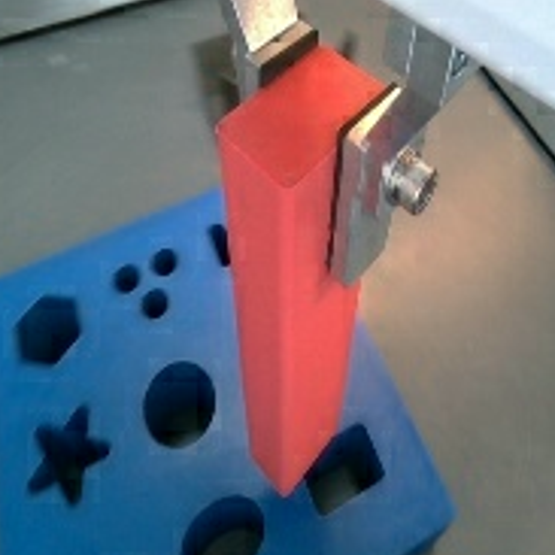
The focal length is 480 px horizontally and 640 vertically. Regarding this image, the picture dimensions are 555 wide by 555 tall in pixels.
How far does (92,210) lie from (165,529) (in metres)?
0.249

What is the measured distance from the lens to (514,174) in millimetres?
444

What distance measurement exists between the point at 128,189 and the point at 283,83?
1.109ft

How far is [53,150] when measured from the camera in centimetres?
46.0

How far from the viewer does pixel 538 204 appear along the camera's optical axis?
16.78 inches

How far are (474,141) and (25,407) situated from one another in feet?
1.375

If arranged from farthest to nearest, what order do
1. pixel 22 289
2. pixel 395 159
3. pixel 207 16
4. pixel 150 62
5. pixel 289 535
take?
1. pixel 207 16
2. pixel 150 62
3. pixel 22 289
4. pixel 289 535
5. pixel 395 159

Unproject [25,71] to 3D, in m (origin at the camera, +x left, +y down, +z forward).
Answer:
(0.268, -0.165, 0.517)

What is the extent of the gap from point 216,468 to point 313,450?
73 millimetres

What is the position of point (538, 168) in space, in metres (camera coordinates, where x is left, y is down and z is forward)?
(-0.247, -0.077, 0.447)

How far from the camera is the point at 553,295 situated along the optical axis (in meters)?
0.380

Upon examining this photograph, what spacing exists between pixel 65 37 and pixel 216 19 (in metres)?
0.170

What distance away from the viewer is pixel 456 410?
13.17 inches

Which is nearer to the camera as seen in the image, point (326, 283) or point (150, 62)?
point (326, 283)

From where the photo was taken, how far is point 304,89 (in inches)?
4.91

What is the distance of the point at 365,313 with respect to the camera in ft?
1.221

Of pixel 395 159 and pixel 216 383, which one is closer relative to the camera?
pixel 395 159

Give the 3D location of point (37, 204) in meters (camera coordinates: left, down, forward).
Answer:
(0.213, -0.048, 0.427)

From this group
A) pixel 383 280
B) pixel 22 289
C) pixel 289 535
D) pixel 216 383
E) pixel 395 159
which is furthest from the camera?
pixel 383 280

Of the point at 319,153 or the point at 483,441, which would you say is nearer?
the point at 319,153

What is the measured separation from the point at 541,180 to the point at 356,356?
0.264 metres

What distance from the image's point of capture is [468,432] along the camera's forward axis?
0.327 meters

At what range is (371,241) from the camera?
0.136 metres
